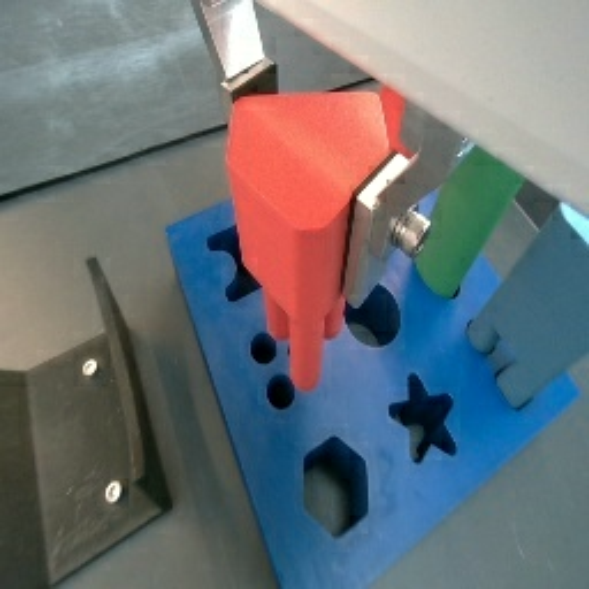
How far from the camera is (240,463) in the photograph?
21.7 cm

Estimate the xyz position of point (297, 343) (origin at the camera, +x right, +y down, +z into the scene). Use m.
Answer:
(0.004, 0.016, 0.159)

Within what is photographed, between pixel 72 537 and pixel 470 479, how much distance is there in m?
0.256

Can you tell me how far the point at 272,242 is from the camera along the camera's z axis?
4.87 inches

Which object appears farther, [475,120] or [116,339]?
[116,339]

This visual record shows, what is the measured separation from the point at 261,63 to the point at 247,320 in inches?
5.64

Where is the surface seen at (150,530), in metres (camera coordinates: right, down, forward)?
(-0.093, 0.121, 0.242)

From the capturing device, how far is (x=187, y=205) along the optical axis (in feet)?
1.192

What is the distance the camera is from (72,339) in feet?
0.968

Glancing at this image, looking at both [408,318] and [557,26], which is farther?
[408,318]

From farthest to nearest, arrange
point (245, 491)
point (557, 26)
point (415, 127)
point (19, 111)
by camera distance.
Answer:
point (19, 111)
point (245, 491)
point (415, 127)
point (557, 26)

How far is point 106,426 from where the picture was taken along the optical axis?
0.858 feet

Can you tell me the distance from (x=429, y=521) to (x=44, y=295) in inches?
12.87

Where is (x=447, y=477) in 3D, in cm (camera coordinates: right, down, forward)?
(9.9, 8.5, 22.1)

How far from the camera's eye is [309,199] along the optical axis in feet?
0.361

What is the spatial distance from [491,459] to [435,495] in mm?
44

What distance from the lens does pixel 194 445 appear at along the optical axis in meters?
0.267

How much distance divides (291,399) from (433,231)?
13.7 cm

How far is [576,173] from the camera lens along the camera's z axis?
60 mm

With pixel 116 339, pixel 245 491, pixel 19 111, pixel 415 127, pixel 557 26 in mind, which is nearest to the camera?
pixel 557 26

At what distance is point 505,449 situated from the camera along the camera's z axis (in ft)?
0.759

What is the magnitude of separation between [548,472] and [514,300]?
0.134 meters
